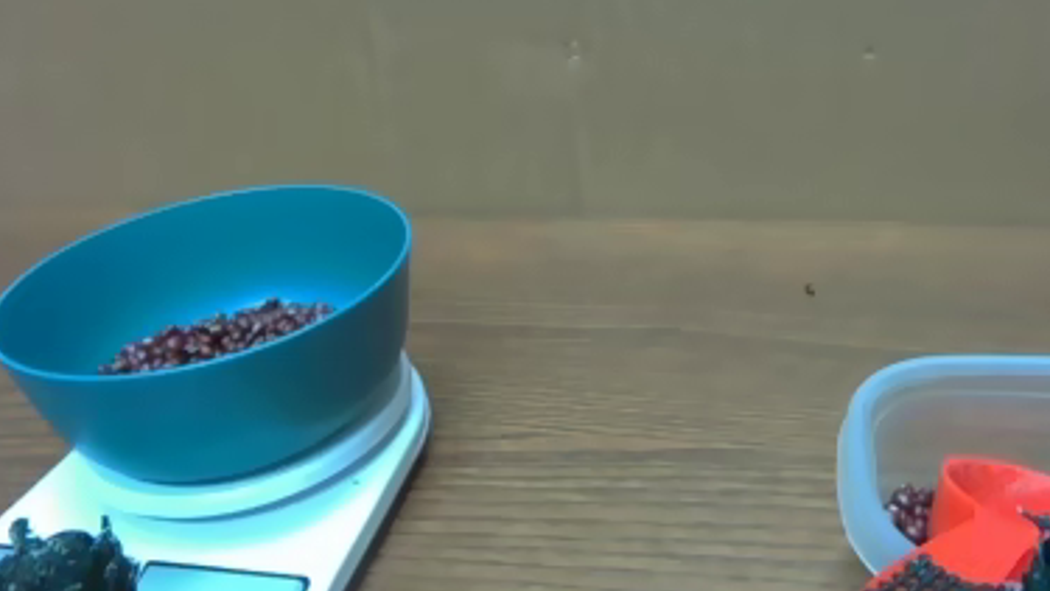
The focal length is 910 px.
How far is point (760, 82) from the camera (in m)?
0.593
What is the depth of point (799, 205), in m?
0.622
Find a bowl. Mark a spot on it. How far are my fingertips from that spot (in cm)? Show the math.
Where the fingertips would meet: pixel (581, 581), depth: about 9.5 cm
Bowl: pixel (200, 334), depth: about 42.3 cm
Ahead = object depth - fingertip depth = 42.3 - 9.5 = 32.8 cm
Right of the fingertips: about -17.9 cm
Down from the fingertips: about 0.6 cm
Straight-line distance = sqrt(ahead^2 + right^2 + down^2) = sqrt(32.8^2 + (-17.9)^2 + 0.6^2) = 37.4 cm
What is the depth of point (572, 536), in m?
0.364
